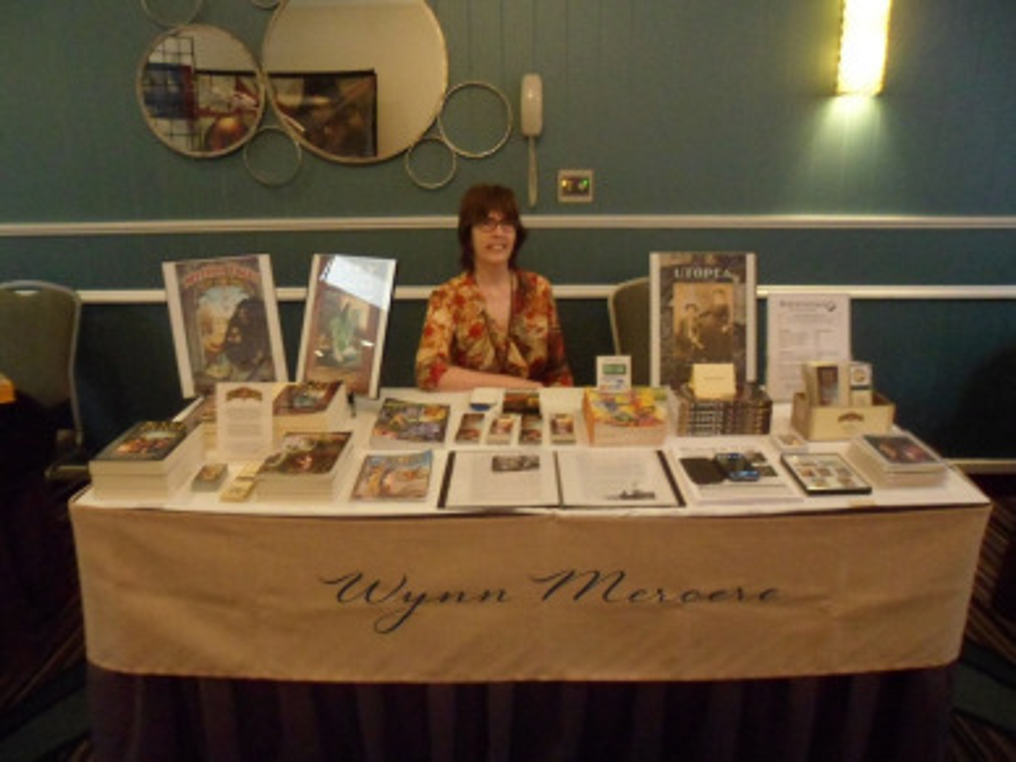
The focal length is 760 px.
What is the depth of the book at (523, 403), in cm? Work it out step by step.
Edge pixels: (503, 403), (539, 403)
Physical span: about 10.2 cm
Apparent span = 539 - 503 = 36 px
Distance = focal length * physical span / apparent span = 760 * 10.2 / 36 = 215.3 cm
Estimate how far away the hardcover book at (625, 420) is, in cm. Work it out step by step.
Edge pixels: (583, 415), (669, 415)
Physical span: about 21.7 cm
Apparent span = 669 - 583 = 86 px
Distance = focal length * physical span / apparent span = 760 * 21.7 / 86 = 191.8 cm
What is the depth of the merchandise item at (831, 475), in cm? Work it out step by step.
Edge pixels: (781, 456), (871, 492)
Physical span: about 20.8 cm
Apparent span = sqrt((871 - 781)^2 + (492 - 456)^2) = 97 px
Distance = focal length * physical span / apparent span = 760 * 20.8 / 97 = 163.0 cm
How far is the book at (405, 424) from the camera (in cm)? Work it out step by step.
Edge pixels: (374, 421), (447, 428)
Physical span: about 18.7 cm
Apparent span = sqrt((447 - 374)^2 + (428 - 421)^2) = 73 px
Distance = focal length * physical span / apparent span = 760 * 18.7 / 73 = 194.7 cm
